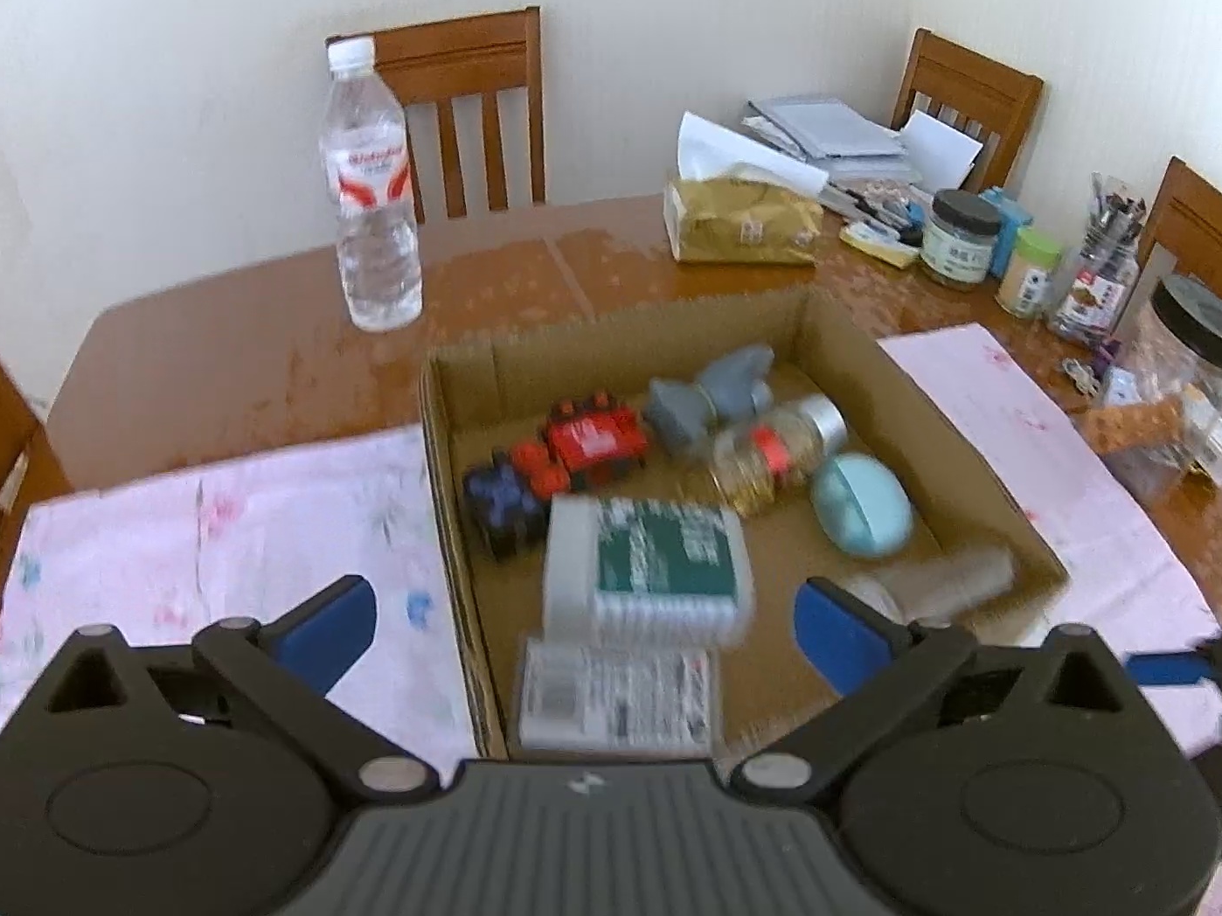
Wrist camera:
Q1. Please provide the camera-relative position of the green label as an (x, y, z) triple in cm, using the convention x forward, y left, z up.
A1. (24.7, -2.5, -5.6)

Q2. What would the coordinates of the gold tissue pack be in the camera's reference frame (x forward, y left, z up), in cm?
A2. (52.0, -13.2, 17.8)

